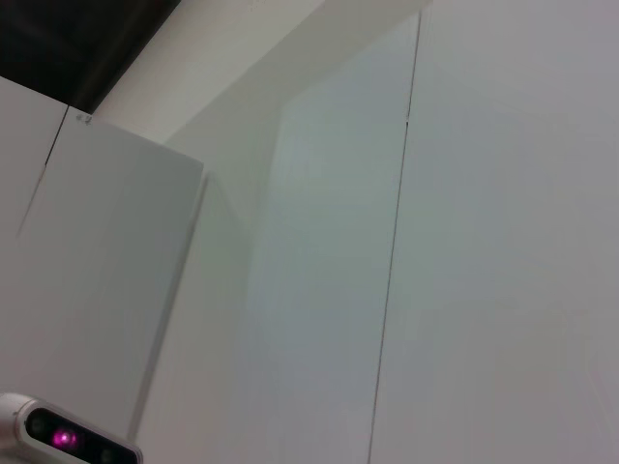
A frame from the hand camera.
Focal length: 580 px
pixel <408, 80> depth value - 83 cm.
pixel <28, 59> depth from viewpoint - 272 cm.
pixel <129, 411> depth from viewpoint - 121 cm.
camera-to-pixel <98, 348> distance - 121 cm.
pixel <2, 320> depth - 113 cm.
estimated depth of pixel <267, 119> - 117 cm.
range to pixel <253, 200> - 111 cm.
